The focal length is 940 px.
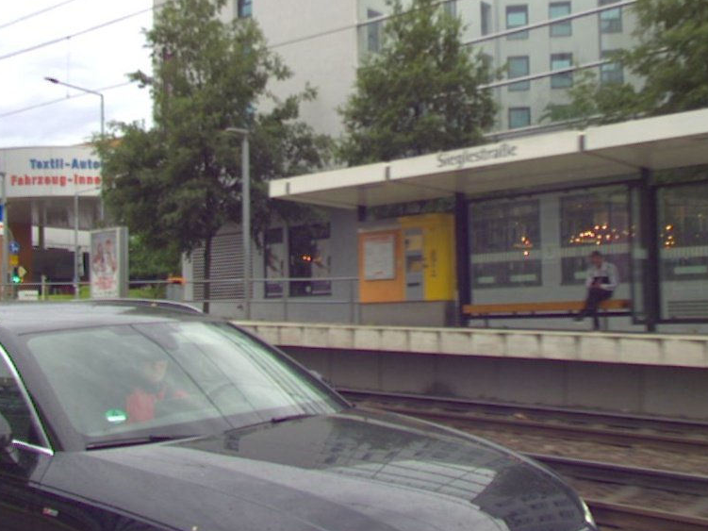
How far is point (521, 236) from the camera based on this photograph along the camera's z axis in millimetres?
16692

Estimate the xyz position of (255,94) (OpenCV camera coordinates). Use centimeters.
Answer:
(-411, -686, 3880)

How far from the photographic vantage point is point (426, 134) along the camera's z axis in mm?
31010

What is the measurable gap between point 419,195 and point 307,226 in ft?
99.1

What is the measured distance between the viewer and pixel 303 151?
41.2 meters

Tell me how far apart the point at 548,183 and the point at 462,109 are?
52.5 feet

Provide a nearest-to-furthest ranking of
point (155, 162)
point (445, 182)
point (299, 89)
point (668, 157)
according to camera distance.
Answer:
point (668, 157)
point (445, 182)
point (155, 162)
point (299, 89)

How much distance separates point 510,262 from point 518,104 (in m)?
37.6

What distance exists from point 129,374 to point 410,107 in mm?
27401

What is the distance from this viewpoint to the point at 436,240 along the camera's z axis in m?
17.3

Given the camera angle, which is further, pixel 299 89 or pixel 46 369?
pixel 299 89

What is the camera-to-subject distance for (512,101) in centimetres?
5291

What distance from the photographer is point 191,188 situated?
36318 millimetres

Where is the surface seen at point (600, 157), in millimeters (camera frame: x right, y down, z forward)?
(3645, -1547, 14100)

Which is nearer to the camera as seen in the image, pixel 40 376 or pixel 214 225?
pixel 40 376

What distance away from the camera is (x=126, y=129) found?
41098 millimetres

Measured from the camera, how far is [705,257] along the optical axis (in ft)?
47.7

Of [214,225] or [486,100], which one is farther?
[214,225]

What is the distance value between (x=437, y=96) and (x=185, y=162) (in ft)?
33.8

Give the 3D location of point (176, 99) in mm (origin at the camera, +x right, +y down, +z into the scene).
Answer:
(-7643, -6936, 40207)

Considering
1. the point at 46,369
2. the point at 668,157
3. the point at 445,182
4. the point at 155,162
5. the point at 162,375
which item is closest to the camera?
the point at 162,375

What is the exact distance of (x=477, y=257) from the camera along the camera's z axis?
1729 cm

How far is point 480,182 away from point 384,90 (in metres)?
18.0
